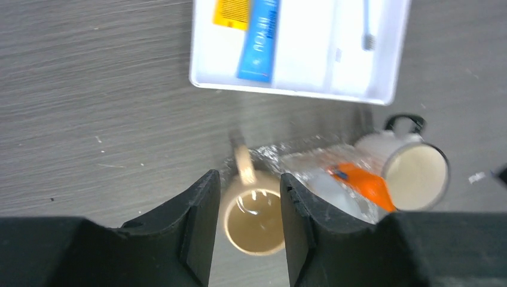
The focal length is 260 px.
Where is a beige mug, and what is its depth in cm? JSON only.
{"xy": [250, 207], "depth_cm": 38.7}
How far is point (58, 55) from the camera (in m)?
0.331
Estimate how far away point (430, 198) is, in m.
0.322
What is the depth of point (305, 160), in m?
0.363
